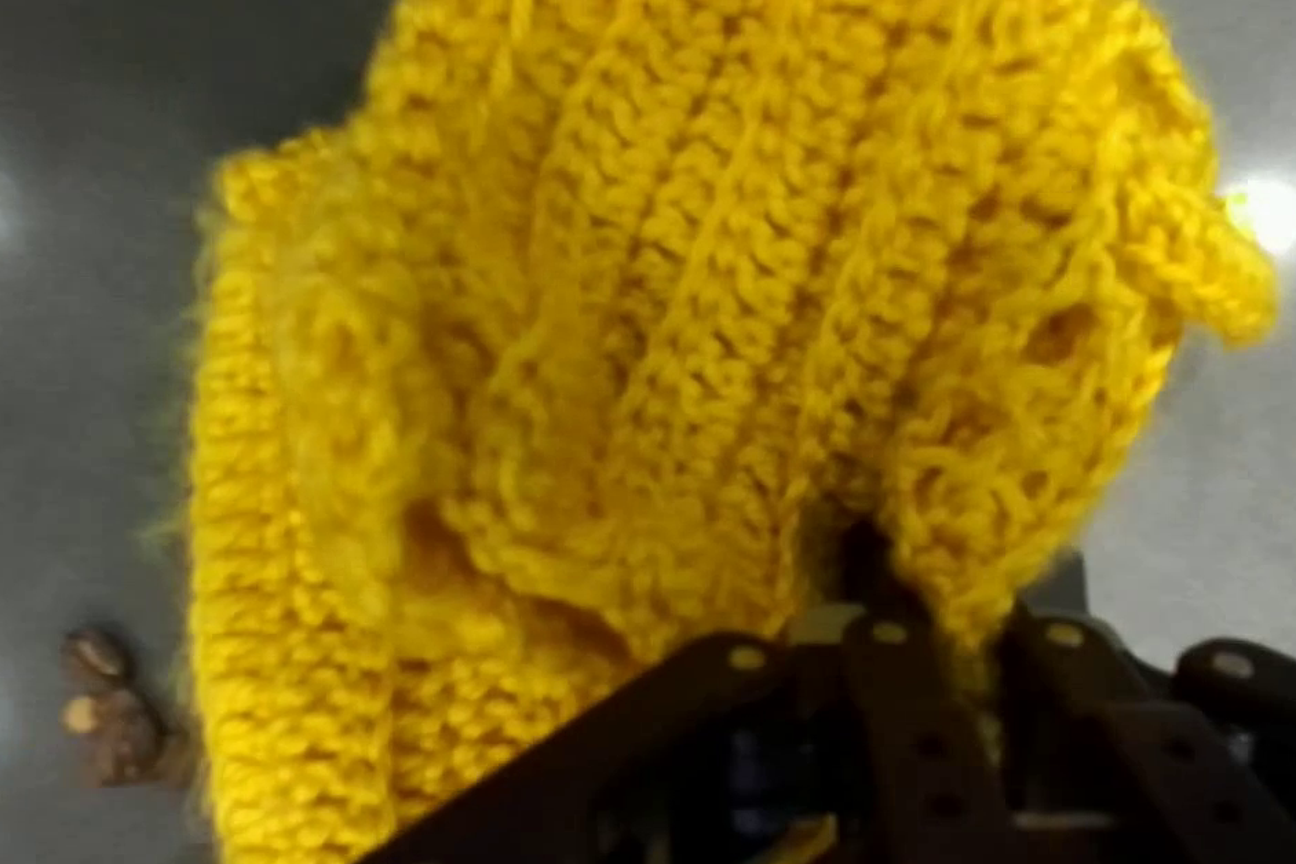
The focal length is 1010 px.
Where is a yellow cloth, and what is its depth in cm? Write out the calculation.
Location: (725, 268)
Opposite edges: (191, 579), (1177, 69)
Apparent size = √((1177 − 191)² + (579 − 69)²) = 1110 px
Real size ≈ 16.2 cm
Depth = focal length × real size / apparent size = 1010 × 16.2 / 1110 = 14.7 cm
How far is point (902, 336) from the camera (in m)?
0.139
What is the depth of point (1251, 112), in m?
0.194
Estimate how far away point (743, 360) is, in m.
0.146
